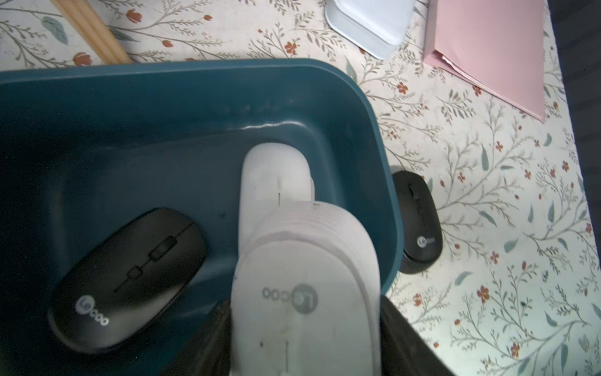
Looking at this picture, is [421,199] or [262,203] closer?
[262,203]

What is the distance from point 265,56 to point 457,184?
259 mm

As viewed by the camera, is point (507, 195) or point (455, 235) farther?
point (507, 195)

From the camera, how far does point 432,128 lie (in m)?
0.256

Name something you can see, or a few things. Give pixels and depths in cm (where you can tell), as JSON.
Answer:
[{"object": "black mouse", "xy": [130, 276], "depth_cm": 13.0}, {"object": "white mouse", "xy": [305, 312]}]

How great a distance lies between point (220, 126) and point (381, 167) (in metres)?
0.133

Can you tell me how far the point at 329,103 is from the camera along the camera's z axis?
0.170 m

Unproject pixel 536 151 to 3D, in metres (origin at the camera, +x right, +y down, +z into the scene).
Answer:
(0.345, -0.051, 0.307)

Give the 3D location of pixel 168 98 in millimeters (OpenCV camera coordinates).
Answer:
(-86, -55, 138)

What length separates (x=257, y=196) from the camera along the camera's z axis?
0.501 feet

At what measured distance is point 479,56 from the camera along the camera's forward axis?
0.913 ft

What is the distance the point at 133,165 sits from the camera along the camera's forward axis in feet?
0.529

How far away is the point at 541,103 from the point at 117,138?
532mm

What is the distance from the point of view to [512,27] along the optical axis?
1.024ft

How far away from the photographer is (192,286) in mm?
162

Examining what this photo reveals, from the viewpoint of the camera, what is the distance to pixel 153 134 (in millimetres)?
164

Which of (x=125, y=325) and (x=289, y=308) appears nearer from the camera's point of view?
(x=289, y=308)

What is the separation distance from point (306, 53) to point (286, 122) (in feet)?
0.263
